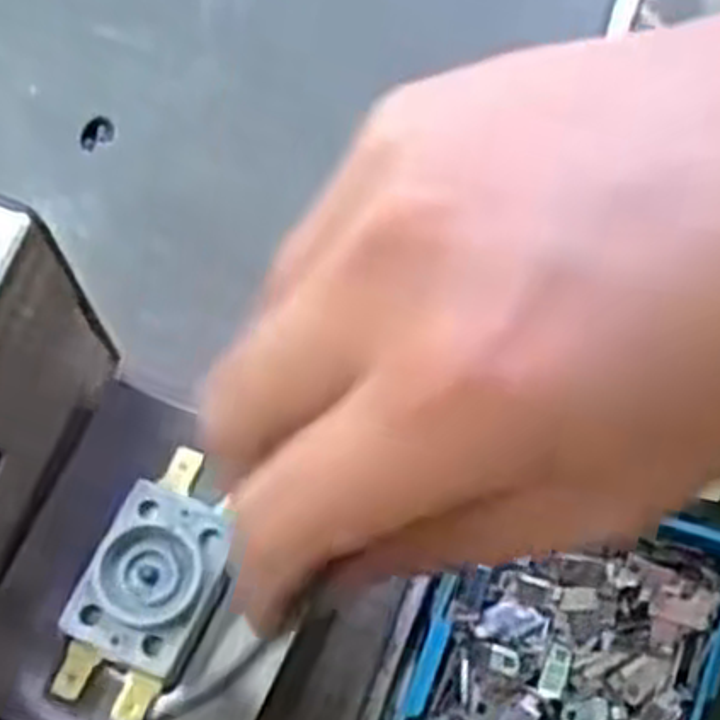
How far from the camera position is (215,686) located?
266 millimetres

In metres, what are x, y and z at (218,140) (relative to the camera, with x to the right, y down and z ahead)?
(-0.038, -0.058, 0.347)

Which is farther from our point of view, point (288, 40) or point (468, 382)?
point (288, 40)

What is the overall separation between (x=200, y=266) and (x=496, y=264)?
0.162 metres

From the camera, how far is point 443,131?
200mm

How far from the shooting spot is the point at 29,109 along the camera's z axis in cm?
35.0

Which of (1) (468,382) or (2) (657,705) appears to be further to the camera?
(2) (657,705)

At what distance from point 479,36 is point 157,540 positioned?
172 mm

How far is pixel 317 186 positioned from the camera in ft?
1.129

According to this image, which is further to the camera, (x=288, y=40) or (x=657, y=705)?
(x=288, y=40)

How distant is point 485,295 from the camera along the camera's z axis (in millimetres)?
182

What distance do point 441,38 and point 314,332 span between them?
18.2 cm

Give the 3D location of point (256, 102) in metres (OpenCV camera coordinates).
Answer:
(-0.028, -0.068, 0.350)

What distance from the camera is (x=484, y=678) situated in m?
0.308

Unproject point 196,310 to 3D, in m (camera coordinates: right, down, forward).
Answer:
(-0.042, -0.012, 0.328)

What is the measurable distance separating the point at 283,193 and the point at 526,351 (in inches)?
6.78

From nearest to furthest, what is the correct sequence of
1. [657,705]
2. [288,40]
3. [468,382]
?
[468,382]
[657,705]
[288,40]

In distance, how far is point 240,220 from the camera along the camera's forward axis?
1.109 ft

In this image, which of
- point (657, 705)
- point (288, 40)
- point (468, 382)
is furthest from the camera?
point (288, 40)

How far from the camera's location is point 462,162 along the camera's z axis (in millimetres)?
194

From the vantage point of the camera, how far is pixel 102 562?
0.265m

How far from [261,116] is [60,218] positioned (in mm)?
60
